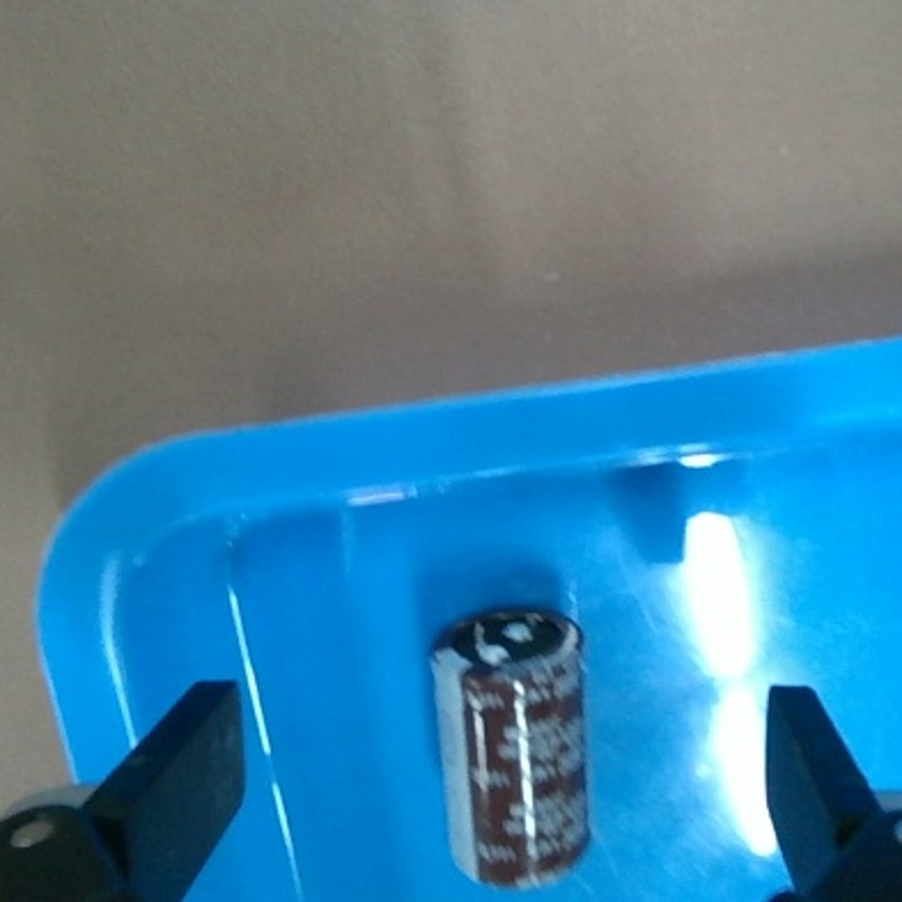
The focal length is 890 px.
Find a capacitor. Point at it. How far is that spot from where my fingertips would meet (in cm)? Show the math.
Where the fingertips would meet: pixel (504, 734), depth ≈ 16.4 cm
Capacitor: pixel (503, 664), depth ≈ 16.8 cm
Forward = object depth − fingertip depth = 16.8 − 16.4 = 0.4 cm
Right of the fingertips ≈ 0.0 cm
Down from the fingertips ≈ -1.2 cm
Total distance = √(forward² + right² + down²) = √(0.4² + 0.0² + (-1.2)²) = 1.3 cm
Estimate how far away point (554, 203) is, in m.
0.175
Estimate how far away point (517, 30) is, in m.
0.168
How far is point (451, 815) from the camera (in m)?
0.178
